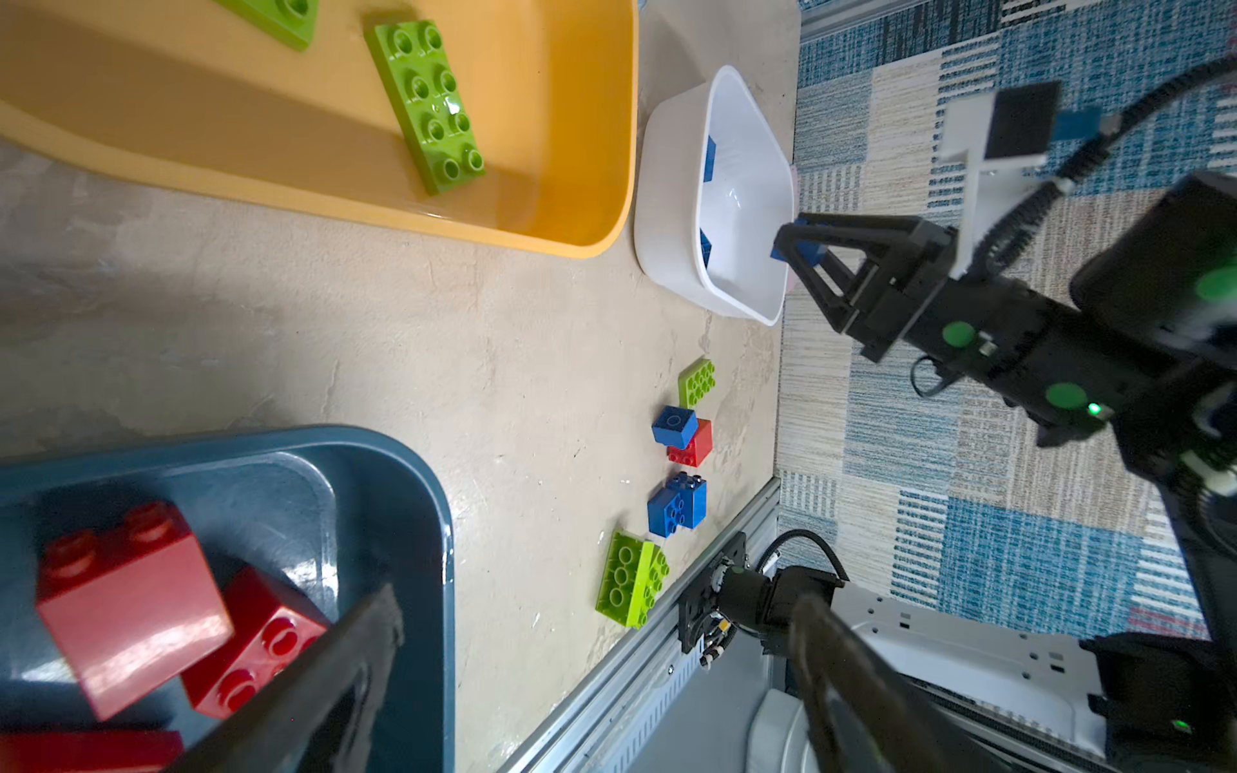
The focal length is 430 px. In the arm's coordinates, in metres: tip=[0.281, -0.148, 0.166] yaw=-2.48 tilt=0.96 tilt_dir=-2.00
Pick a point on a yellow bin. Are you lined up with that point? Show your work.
Yellow bin: at (152, 92)
Spot straight below the gripper: (338, 489)
Gap right in the picture ≈ -0.048 m
Gap up in the picture ≈ 0.131 m
Picture right, in the arm's axes = (cos(yaw), sin(yaw)) = (cos(-2.48), sin(-2.48)) = (-0.789, -0.614)
Picture up, in the arm's axes = (-sin(yaw), cos(yaw)) = (0.614, -0.789)
Move = gap right × picture right + gap up × picture up = -0.048 × (-0.789, -0.614) + 0.131 × (0.614, -0.789) = (0.118, -0.074) m
Target = tip + move = (0.281, -0.148) + (0.118, -0.074) = (0.399, -0.222) m
Length of the move = √(0.118² + (-0.074)²) = 0.139 m
Lined up (within 0.02 m)? 0.139 ≥ 0.02, so no
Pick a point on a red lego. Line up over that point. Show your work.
Red lego: at (126, 597)
Spot straight below the gripper: (338, 489)
Gap right in the picture ≈ -0.063 m
Gap up in the picture ≈ -0.008 m
Picture right, in the arm's axes = (cos(yaw), sin(yaw)) = (cos(-2.48), sin(-2.48)) = (-0.789, -0.614)
Picture up, in the arm's axes = (-sin(yaw), cos(yaw)) = (0.614, -0.789)
Move = gap right × picture right + gap up × picture up = -0.063 × (-0.789, -0.614) + (-0.008) × (0.614, -0.789) = (0.045, 0.045) m
Target = tip + move = (0.281, -0.148) + (0.045, 0.045) = (0.326, -0.103) m
Length of the move = √(0.045² + 0.045²) = 0.064 m
Lined up to begin with (within 0.02 m)? 0.064 ≥ 0.02, so no
